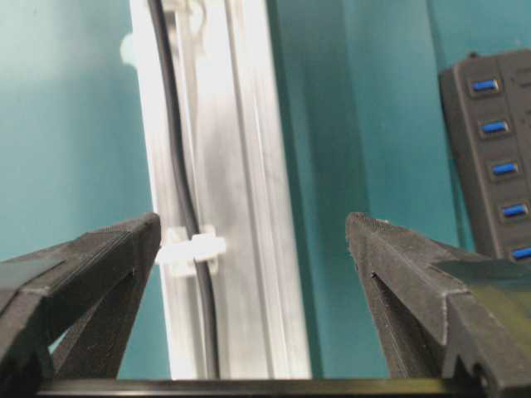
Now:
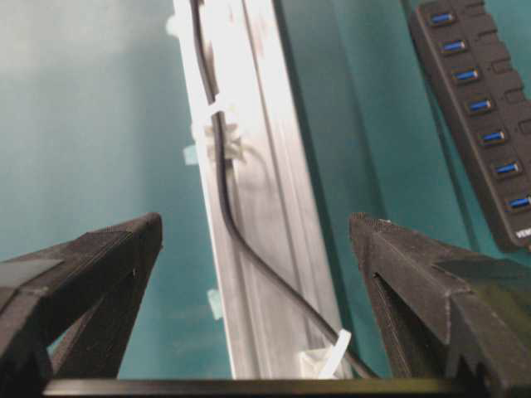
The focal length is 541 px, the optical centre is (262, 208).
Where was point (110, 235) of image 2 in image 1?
on the gripper
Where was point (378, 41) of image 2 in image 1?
[399, 100]
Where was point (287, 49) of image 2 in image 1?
[282, 100]
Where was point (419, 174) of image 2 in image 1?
hidden
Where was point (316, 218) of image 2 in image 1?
[305, 356]
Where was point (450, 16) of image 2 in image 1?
[495, 83]
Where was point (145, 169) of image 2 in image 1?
hidden
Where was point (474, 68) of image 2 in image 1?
[516, 159]
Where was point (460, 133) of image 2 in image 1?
[486, 241]
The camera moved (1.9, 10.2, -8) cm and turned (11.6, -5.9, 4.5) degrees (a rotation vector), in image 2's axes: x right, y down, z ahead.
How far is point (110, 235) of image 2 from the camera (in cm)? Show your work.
In image 1: it moves with the camera, so can't triangulate
Estimated depth ≈ 12.8 cm
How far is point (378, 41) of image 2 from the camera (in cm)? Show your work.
In image 1: (399, 100)
Lens distortion: small
With the camera's turn undone = (399, 100) rotated by (-11.6, 5.9, -4.5) degrees = (452, 197)
Parallax in y = 197 - 41 = 156 px
Pixels from centre = 197 - 208 = -11 px
Depth = (focal length · move down - pixels from centre · move ahead) / parallax = (541 · 10.2 - (-11) · (-8)) / 156 = (5518.2 - 88) / 156 = 5430.2 / 156 = 34.8 cm
